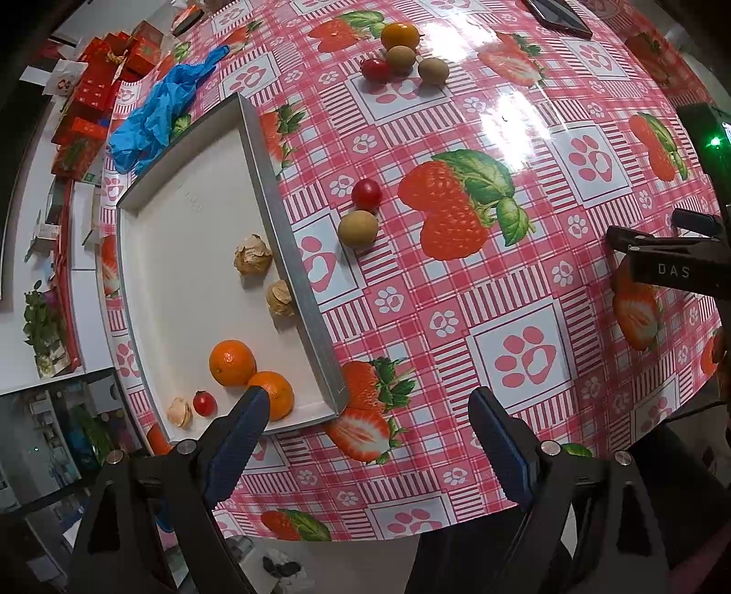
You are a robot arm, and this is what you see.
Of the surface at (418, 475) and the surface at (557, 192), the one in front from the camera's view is the surface at (557, 192).
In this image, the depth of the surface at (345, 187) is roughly 19.9 cm.
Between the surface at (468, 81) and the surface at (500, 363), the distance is 23.5 cm.
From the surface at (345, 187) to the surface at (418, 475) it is 23.6 cm.
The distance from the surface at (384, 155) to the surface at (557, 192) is 13.7 cm.
